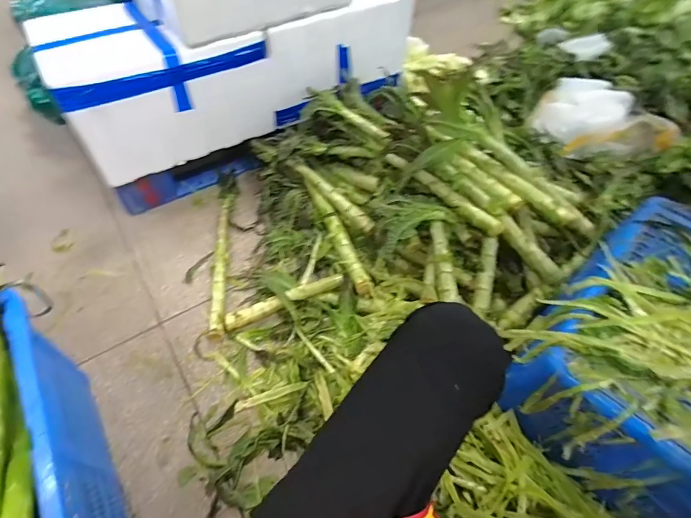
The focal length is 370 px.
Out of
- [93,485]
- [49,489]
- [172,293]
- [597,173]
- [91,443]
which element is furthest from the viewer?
[597,173]

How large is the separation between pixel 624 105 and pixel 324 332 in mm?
1217

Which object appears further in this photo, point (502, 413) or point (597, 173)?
point (597, 173)

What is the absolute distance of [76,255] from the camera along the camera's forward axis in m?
1.248

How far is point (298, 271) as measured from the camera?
3.790ft

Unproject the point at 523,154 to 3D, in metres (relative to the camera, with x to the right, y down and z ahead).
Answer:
(0.477, -0.284, 1.035)

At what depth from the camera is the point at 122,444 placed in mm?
827

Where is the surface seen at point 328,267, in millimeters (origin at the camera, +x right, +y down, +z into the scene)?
(-56, 25, 1099)

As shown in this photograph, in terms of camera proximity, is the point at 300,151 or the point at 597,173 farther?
the point at 597,173

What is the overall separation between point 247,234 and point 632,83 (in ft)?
4.878

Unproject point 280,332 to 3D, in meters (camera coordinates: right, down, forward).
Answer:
(-0.185, 0.205, 1.020)

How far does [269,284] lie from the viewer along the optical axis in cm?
109.6

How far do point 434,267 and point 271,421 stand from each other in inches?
21.98

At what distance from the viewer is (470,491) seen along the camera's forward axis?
28.84 inches

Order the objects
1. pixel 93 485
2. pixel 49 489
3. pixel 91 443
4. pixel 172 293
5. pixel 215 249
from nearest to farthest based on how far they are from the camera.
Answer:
pixel 49 489, pixel 93 485, pixel 91 443, pixel 172 293, pixel 215 249

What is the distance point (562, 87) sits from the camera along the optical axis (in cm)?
137.6

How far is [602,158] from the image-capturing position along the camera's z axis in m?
1.424

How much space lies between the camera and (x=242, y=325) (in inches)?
38.67

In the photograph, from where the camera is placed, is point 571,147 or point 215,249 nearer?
point 215,249

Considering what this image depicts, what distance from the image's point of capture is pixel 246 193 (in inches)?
53.13

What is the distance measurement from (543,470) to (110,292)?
3.892 ft

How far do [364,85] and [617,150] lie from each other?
0.912 metres

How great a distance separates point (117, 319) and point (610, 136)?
1701 mm
